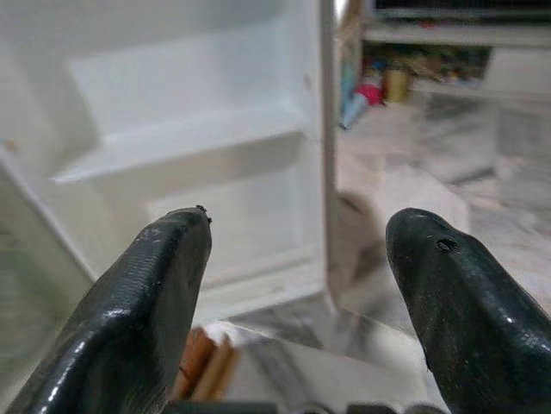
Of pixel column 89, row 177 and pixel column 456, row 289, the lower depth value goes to pixel column 456, row 289.
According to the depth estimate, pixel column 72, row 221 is 45.3 centimeters from the camera.
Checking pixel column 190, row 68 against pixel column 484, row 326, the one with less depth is pixel column 484, row 326.
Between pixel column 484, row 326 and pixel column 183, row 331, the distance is 6.1 centimeters.
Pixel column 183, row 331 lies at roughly 8.0 centimeters from the camera.
